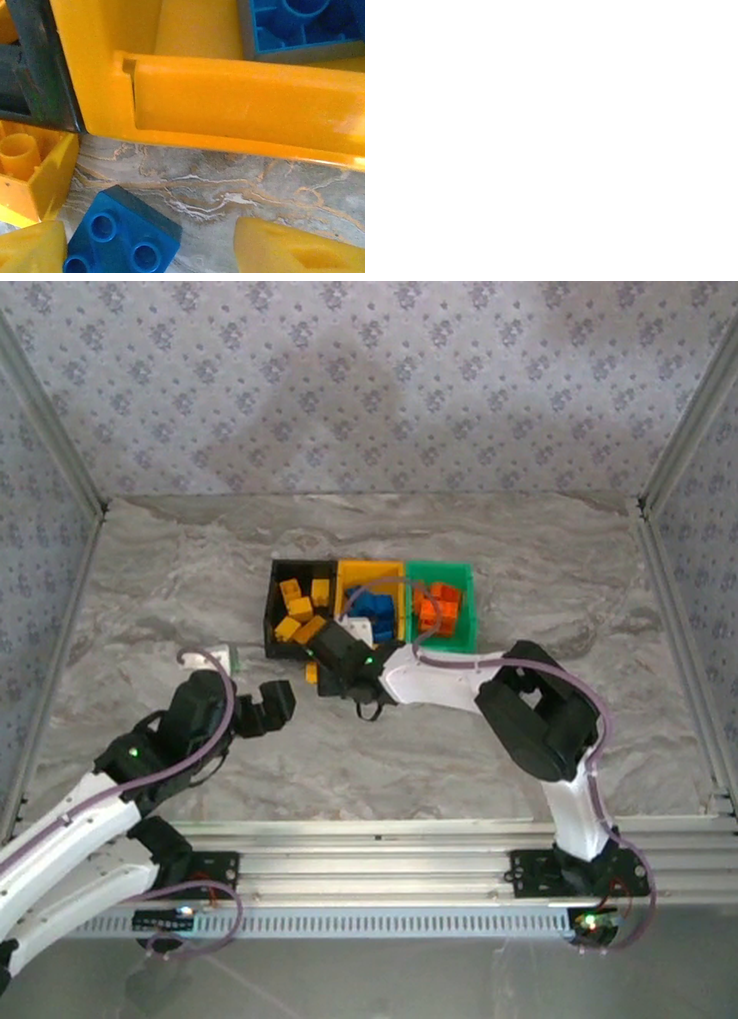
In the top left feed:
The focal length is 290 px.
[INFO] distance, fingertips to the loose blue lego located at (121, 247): 1.0 centimetres.
